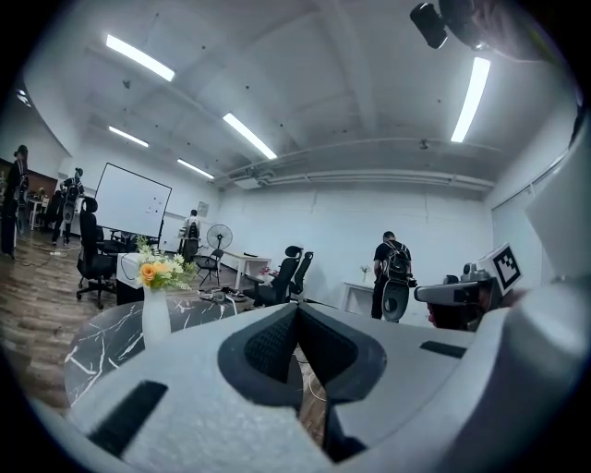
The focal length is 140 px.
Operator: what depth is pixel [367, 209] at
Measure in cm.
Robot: 269.8
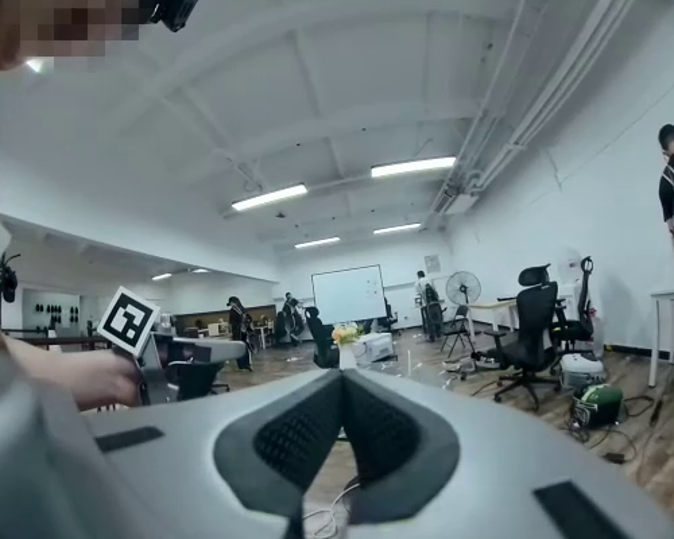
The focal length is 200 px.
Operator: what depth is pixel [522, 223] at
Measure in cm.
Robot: 262.9
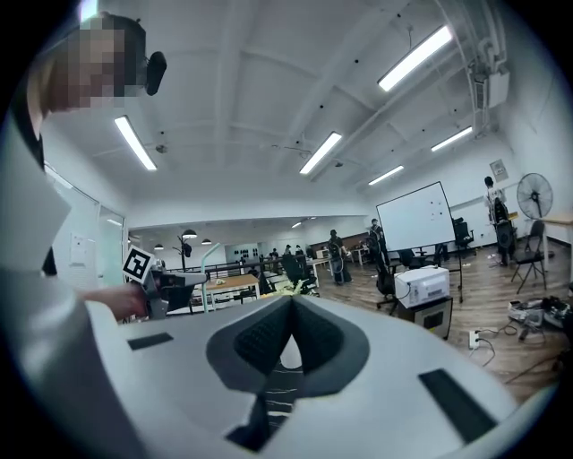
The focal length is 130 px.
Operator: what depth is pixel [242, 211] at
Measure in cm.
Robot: 331.9
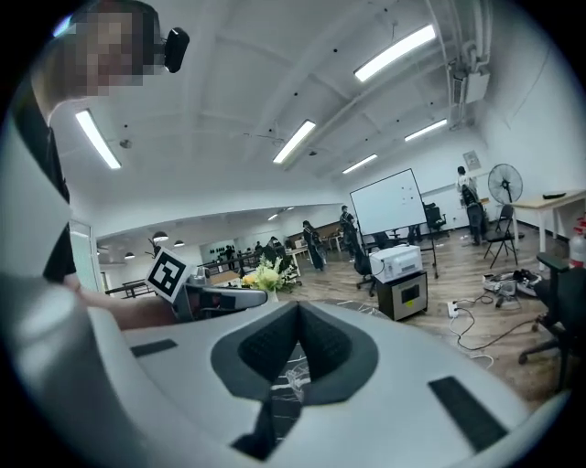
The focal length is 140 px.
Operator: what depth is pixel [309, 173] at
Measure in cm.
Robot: 486.0
